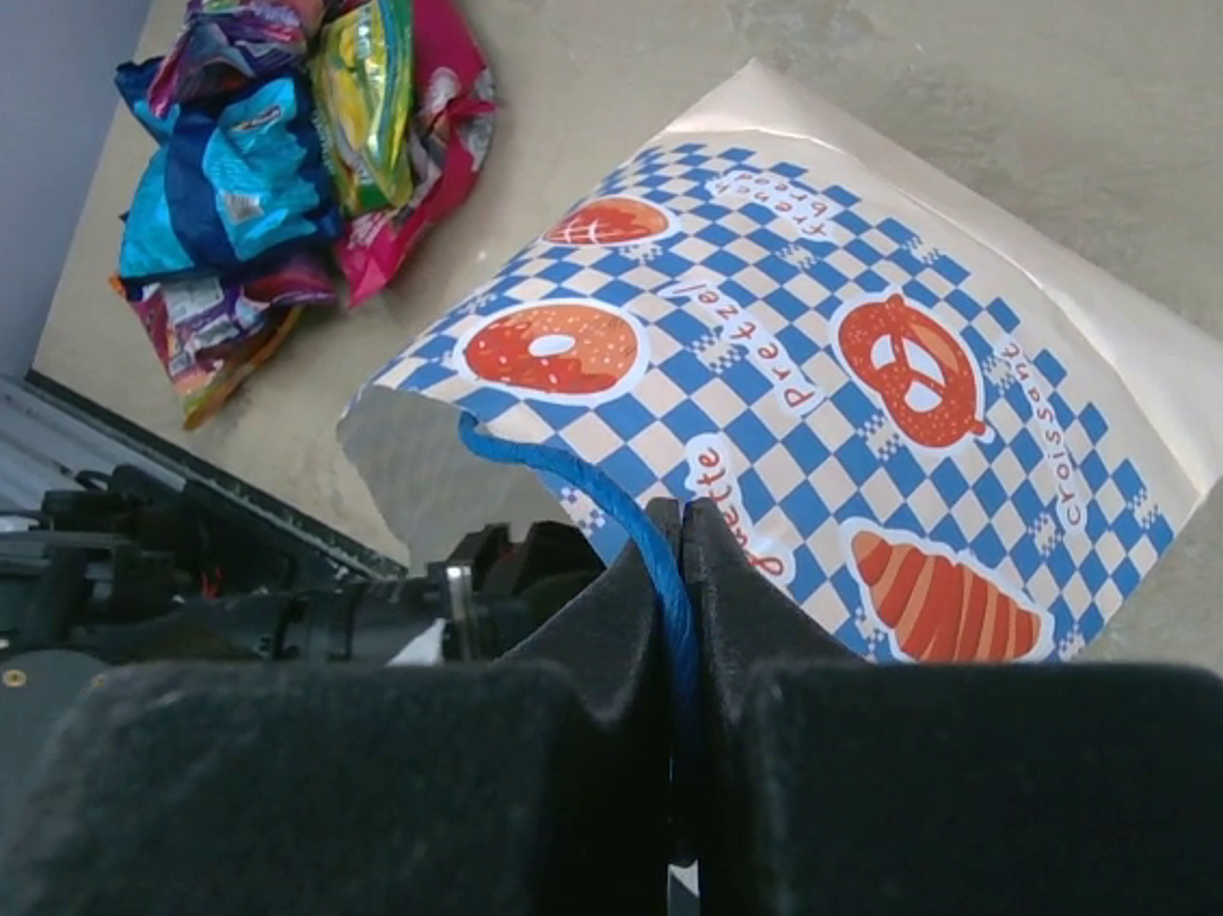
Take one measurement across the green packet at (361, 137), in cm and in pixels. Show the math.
True size ≈ 12.9 cm
Opposite edges: (361, 7), (361, 212)
Size in the image = 212 − 7 = 205 px
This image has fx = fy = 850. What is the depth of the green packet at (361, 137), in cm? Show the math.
Depth = focal length × true size / size in the image = 850 × 12.9 / 205 = 53.5 cm
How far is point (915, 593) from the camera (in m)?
0.212
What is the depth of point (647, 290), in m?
0.221
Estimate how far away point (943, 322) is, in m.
0.256
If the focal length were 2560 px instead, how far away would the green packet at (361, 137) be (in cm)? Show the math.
Depth = focal length × true size / size in the image = 2560 × 12.9 / 205 = 161.1 cm
